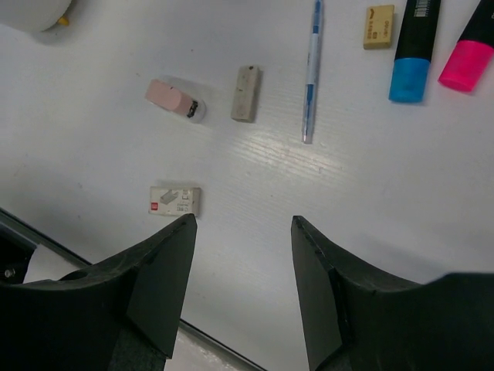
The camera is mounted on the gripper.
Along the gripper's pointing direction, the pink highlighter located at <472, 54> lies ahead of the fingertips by 0.140 m.
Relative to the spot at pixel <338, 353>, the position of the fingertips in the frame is higher.
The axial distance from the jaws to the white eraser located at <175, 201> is 0.107 m.
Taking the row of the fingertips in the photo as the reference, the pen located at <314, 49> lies above it.
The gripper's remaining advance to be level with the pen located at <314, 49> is 0.196 m.
